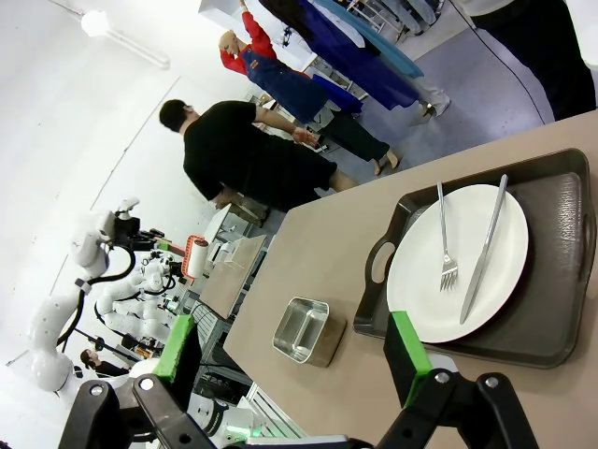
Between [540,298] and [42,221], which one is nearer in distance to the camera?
[540,298]

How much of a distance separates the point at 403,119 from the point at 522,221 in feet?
8.86

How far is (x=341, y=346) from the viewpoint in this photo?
2.017 feet

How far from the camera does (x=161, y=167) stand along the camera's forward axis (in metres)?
4.64

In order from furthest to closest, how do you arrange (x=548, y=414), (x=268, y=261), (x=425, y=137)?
(x=425, y=137) > (x=268, y=261) > (x=548, y=414)

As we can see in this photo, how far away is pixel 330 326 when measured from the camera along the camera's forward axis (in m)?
0.61

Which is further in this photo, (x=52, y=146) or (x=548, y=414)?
(x=52, y=146)

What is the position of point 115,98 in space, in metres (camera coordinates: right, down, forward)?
(-2.771, -1.972, 4.319)

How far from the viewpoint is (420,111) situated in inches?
102.44

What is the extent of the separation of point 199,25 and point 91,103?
197.3 centimetres

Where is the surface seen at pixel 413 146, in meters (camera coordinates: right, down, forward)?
(0.873, -0.643, 2.464)

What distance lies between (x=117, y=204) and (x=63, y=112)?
66.07 inches

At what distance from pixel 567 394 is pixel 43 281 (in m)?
5.17

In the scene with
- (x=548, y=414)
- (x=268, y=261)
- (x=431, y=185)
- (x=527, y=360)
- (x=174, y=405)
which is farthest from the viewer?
(x=268, y=261)

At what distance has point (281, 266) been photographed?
1097 millimetres

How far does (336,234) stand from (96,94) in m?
4.99

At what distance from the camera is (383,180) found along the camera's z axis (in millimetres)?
814

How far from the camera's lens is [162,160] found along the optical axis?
15.236ft

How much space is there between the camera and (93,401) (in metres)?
0.08

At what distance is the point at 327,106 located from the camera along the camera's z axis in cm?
241.9

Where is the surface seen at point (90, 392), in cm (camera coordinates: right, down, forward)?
(-6.4, 5.0, 8.2)

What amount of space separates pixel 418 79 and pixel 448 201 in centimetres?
211.0

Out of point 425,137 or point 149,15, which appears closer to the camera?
point 425,137
